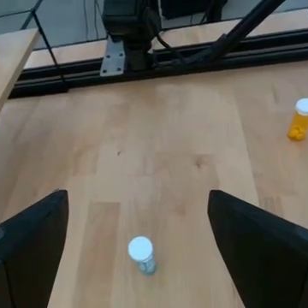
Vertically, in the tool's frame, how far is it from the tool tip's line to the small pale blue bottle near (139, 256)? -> The small pale blue bottle near (139, 256) is 14.3 centimeters down.
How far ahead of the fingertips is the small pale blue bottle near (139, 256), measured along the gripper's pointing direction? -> Close to 14.3 centimeters.
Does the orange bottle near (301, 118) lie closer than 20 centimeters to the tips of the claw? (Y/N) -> N
